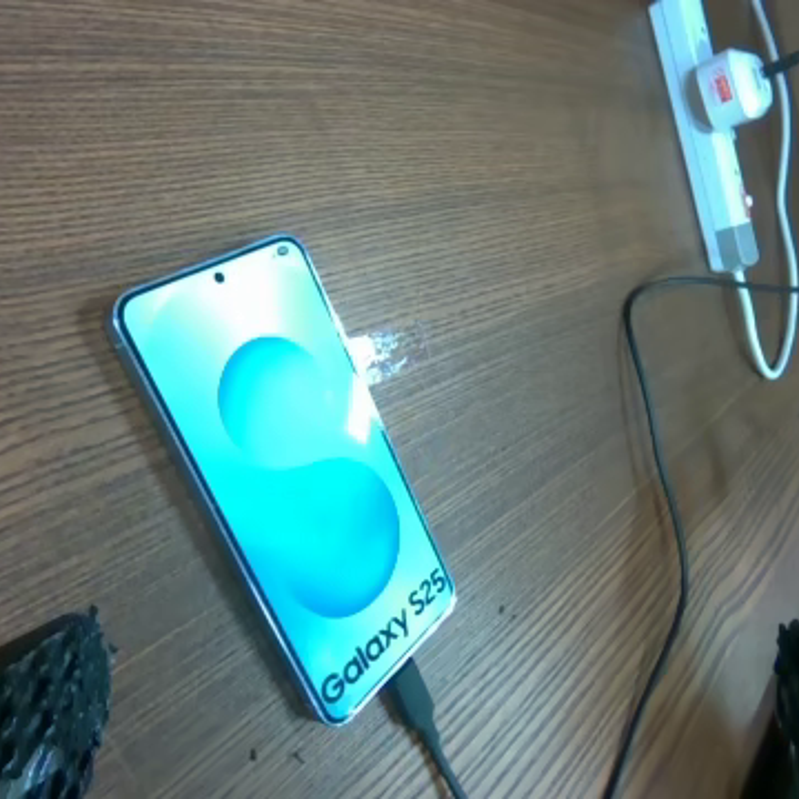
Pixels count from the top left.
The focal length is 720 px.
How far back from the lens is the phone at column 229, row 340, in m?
Somewhere near 0.212 metres.
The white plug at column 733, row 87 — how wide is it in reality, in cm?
Just about 4.5 centimetres.
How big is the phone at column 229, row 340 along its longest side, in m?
About 0.143 metres, I think.
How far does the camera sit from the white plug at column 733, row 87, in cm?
It's about 49.0 centimetres away.
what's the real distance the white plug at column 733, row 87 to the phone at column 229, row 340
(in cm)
Straight line: 42.6 centimetres.
